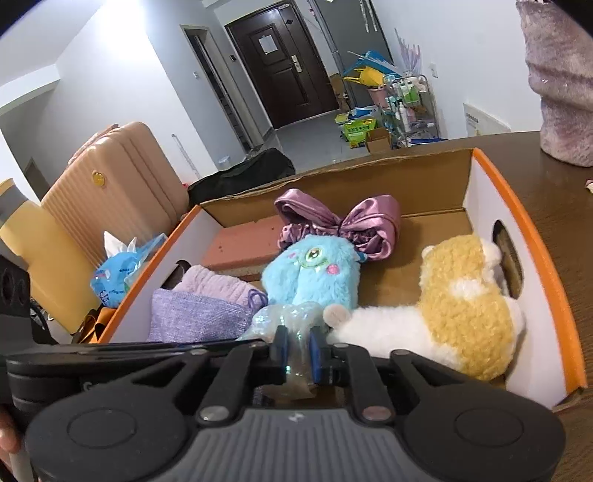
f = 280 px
> Camera distance of point (89,220)?
A. 58.9 cm B. 27.2 cm C. 40.0 cm
C
> Compare the depth of point (124,102) and point (454,99). Which is farther?
A. point (124,102) B. point (454,99)
A
> Farther one, point (209,71) or point (269,85)?
A. point (209,71) B. point (269,85)
B
> What's the depth to point (370,333)?
A. 14.2 cm B. 52.1 cm C. 33.8 cm D. 21.9 cm
A
> Please compute the straight-line distance between point (170,332) and point (269,85).
A. 673.8 cm B. 475.7 cm
B
> How much distance separates the camera from point (170,332)?
A. 20.4 cm B. 4.7 cm C. 2.3 cm D. 9.8 cm
A
> I want to know how far point (124,102) is from point (454,99).
A. 578.7 cm B. 208.8 cm C. 412.0 cm D. 293.3 cm
D
